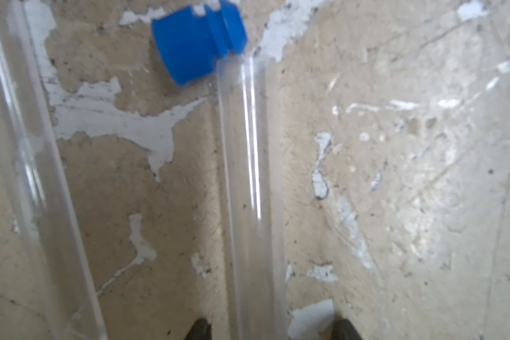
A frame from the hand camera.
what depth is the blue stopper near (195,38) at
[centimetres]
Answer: around 7.8 cm
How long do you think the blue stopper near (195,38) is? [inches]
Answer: around 0.9 in
